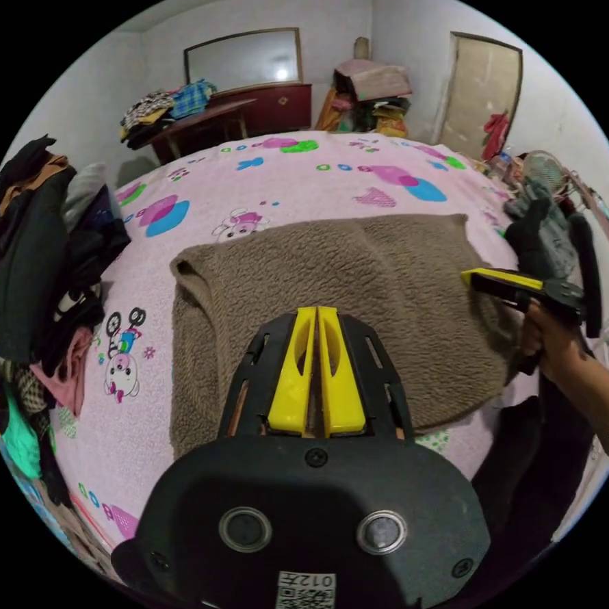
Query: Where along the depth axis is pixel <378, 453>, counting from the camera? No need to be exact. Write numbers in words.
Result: four centimetres
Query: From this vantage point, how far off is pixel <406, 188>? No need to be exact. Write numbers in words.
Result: thirty-nine centimetres
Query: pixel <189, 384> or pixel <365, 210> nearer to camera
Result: pixel <189, 384>
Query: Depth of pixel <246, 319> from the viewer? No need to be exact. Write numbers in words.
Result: twenty centimetres
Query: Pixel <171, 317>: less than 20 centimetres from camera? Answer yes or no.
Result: no
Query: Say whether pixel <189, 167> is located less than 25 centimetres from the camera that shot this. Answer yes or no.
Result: no
